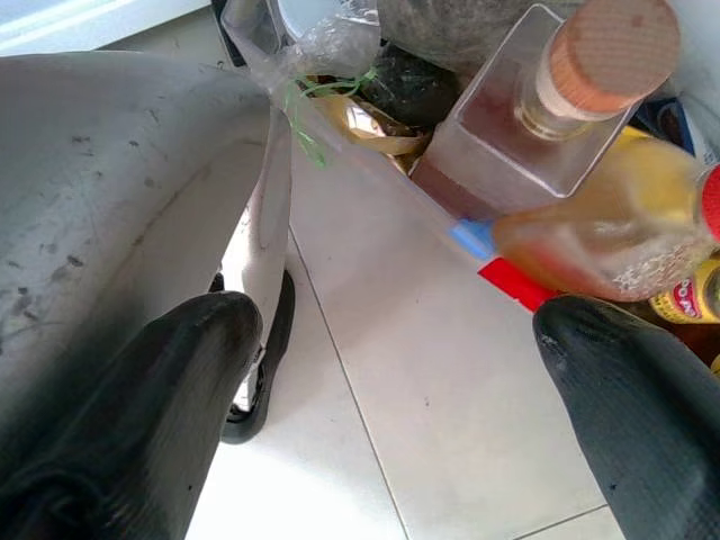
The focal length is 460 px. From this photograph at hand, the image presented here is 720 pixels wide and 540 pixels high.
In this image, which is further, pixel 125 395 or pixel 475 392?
pixel 475 392

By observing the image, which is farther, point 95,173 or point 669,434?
point 95,173

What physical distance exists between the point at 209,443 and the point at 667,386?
0.07 meters

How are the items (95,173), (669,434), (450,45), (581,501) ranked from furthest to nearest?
(581,501), (450,45), (95,173), (669,434)

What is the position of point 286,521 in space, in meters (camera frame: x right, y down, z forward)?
(-0.088, 0.304, 0.538)

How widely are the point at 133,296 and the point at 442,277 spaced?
478 millimetres

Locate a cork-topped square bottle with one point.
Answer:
(529,113)

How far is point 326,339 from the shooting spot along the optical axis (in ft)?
1.79

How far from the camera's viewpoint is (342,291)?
0.55 meters

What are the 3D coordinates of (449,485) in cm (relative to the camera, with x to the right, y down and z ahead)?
(10.5, 26.0, 53.5)

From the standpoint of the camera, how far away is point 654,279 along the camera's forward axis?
0.23 meters

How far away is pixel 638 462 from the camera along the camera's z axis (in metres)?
0.07

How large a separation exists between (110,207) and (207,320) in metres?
0.03

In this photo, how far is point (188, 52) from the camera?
55.5cm

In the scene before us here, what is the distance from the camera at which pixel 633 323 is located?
7.6 cm

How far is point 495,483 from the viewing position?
533 mm

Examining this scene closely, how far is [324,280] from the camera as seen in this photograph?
0.55 metres

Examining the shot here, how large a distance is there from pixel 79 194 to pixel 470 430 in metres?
0.53
